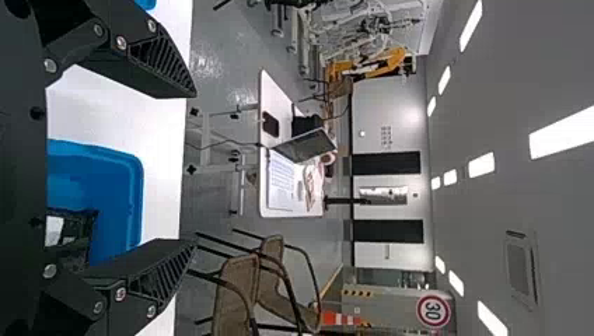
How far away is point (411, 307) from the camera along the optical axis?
6072mm

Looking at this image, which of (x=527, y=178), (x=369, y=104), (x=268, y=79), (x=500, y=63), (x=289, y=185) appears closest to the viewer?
(x=268, y=79)

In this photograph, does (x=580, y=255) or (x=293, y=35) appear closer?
(x=580, y=255)

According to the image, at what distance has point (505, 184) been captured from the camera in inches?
145.22

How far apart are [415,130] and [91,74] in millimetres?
7698

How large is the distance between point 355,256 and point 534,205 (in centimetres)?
541.8

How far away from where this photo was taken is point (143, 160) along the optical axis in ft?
1.69

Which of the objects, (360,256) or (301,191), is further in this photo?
(360,256)

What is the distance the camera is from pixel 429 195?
744.5 cm

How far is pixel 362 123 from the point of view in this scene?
774.8 centimetres

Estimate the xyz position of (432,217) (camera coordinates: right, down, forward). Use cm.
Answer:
(322.6, 125.7, 746.5)

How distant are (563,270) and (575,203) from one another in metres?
0.59

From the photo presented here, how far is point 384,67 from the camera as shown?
5.88m

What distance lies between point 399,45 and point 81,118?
236.12 inches

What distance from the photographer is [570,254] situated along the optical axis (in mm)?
2401

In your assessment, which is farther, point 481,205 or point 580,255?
point 481,205

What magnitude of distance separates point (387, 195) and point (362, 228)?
1.10 m

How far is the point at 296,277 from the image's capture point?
4.11 metres

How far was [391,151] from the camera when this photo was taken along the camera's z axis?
760.1 cm

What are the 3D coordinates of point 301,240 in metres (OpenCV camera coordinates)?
(0.010, 1.024, 4.242)

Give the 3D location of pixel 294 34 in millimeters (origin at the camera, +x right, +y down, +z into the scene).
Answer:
(-82, -1741, 3978)

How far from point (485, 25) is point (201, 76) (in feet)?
13.81

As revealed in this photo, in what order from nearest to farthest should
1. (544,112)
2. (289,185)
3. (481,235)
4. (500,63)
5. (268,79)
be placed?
(268,79), (289,185), (544,112), (500,63), (481,235)
